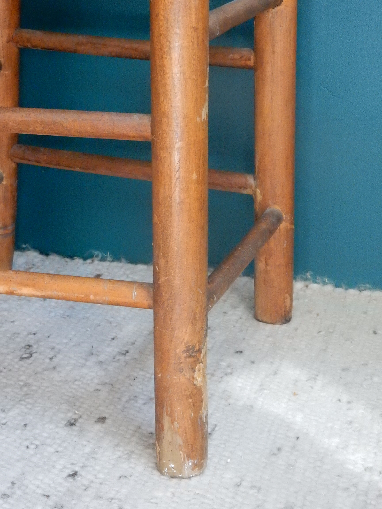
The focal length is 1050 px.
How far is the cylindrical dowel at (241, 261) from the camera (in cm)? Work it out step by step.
Endpoints: (279, 209), (207, 295)
Actual span ≈ 10.4 cm
Span in pixels = sqrt((279 - 207)^2 + (295 - 209)^2) = 112 px
Depth = focal length * actual span / span in pixels = 1050 * 10.4 / 112 = 97.5 cm
